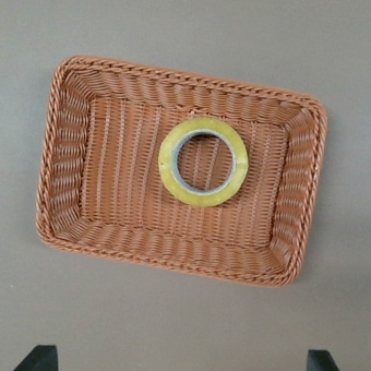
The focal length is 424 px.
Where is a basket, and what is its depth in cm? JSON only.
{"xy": [65, 165], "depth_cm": 55.9}
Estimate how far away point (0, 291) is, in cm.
61.0
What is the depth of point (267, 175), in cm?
58.2
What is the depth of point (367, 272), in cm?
59.8
